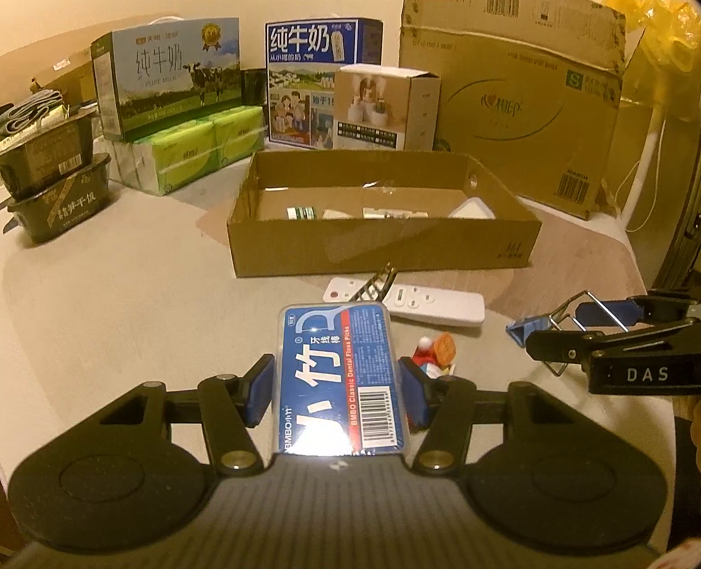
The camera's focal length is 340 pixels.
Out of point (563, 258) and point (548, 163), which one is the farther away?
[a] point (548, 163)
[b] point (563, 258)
[a] point (548, 163)
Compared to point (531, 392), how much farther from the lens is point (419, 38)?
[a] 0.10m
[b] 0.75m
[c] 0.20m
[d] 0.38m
[d] 0.38m
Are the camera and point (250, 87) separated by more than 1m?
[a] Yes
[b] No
[b] No
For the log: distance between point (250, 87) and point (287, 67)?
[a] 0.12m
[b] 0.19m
[a] 0.12m
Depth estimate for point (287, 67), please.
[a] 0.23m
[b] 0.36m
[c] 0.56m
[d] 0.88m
[c] 0.56m
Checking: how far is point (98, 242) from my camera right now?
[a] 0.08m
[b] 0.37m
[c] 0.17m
[b] 0.37m
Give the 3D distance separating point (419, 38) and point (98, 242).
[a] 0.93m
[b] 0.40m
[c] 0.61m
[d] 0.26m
[c] 0.61m
